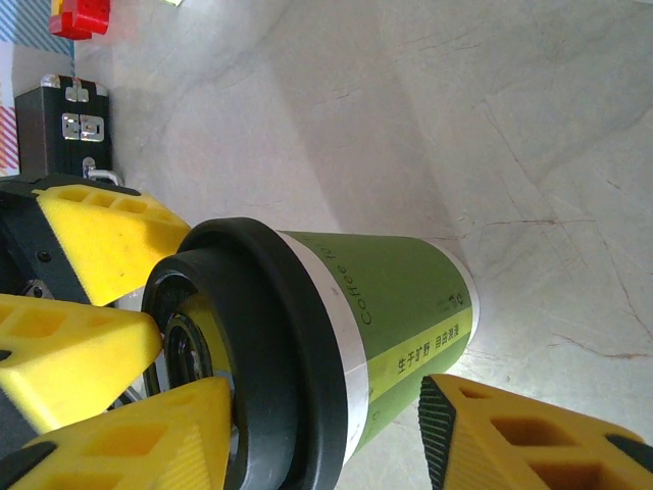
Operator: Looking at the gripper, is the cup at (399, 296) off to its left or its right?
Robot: right
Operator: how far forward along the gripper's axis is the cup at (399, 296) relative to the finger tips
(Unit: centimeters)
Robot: 3.7
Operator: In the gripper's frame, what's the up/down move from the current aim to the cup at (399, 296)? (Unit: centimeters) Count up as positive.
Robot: 0.4
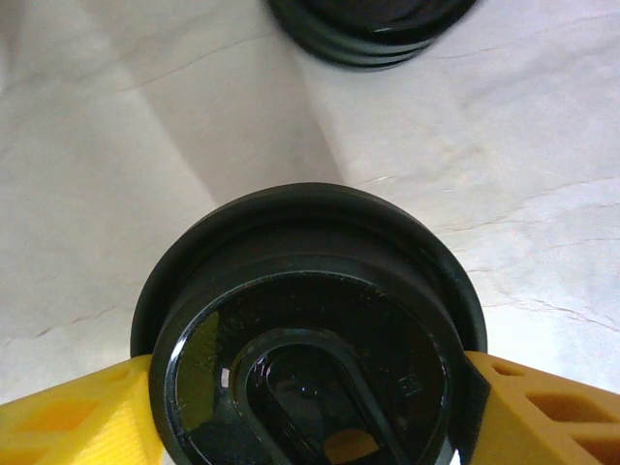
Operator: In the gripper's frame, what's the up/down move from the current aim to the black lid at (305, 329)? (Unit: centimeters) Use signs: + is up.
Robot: 2.0
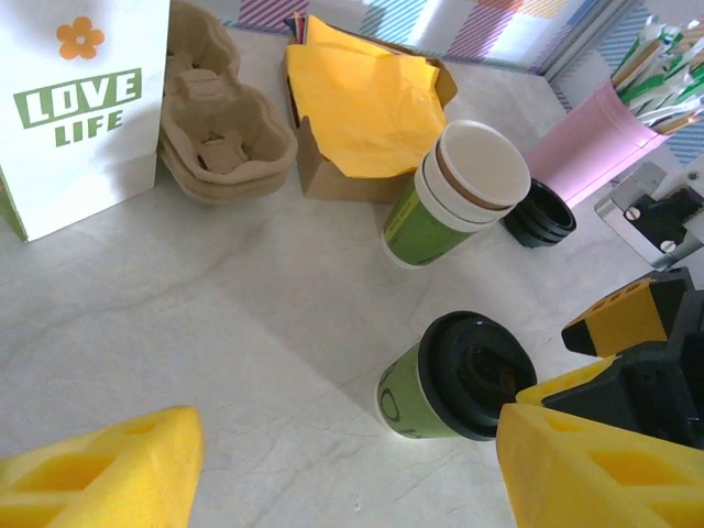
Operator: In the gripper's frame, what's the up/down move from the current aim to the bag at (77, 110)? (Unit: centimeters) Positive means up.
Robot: 4.3
